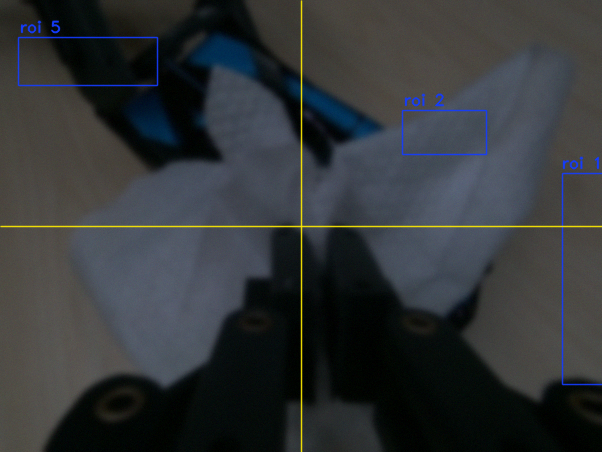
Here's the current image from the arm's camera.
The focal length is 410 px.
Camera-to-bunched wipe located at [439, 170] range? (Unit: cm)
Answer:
11.5cm
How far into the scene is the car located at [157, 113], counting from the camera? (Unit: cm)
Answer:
15.5cm
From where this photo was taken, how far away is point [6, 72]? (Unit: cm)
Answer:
22.0cm
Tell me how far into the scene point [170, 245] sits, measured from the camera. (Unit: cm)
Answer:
11.3cm
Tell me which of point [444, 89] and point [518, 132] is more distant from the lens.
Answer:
Point [444, 89]
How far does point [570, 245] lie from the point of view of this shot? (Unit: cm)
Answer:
14.9cm
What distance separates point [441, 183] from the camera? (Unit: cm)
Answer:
11.5cm
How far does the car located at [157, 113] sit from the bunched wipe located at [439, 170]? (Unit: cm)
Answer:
10.6cm
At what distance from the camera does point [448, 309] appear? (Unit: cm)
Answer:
10.8cm
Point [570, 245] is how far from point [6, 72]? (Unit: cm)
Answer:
28.7cm
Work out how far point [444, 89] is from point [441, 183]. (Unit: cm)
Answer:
10.1cm
